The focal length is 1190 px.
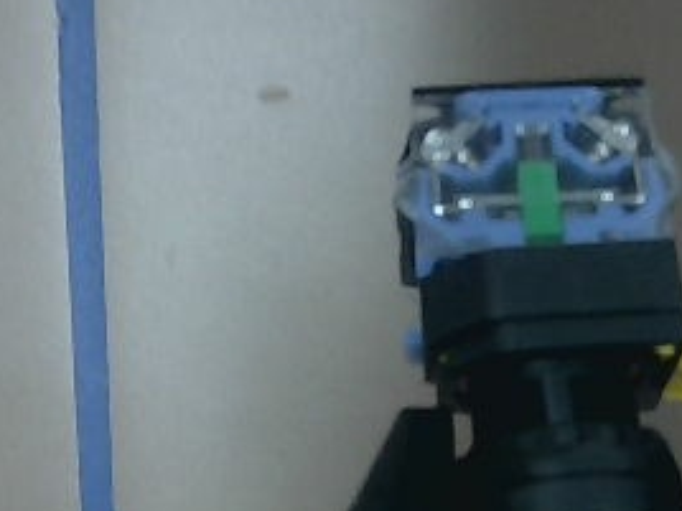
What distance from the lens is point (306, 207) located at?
0.311m

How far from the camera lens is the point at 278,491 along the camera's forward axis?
34.8 centimetres

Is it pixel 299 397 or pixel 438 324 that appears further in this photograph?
pixel 299 397

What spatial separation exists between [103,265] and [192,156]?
42 millimetres

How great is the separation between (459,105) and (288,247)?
158mm

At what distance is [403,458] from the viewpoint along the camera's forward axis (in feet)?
0.454

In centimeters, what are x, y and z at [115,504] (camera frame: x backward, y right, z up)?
(-36.1, -6.4, -7.2)

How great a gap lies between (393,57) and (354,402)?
98 mm

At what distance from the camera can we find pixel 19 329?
344 mm

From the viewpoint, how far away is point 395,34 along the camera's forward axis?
0.942 feet

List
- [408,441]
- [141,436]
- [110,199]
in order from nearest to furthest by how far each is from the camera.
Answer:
1. [408,441]
2. [110,199]
3. [141,436]

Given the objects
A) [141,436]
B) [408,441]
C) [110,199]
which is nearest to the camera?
[408,441]

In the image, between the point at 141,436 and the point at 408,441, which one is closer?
the point at 408,441

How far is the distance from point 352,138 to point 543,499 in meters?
0.176

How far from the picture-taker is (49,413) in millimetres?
353

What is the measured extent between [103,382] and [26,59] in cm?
9.3

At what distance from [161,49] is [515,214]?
0.170 meters

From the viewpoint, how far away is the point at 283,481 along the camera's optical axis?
34.6 centimetres

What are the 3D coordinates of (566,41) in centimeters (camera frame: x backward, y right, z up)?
(-27.8, 5.4, 5.1)

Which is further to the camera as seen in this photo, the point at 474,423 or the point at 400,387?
the point at 400,387

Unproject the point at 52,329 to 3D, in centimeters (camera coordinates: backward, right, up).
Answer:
(-34.1, -7.8, -2.0)

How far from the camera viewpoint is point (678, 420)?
271mm

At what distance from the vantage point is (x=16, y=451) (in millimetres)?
361
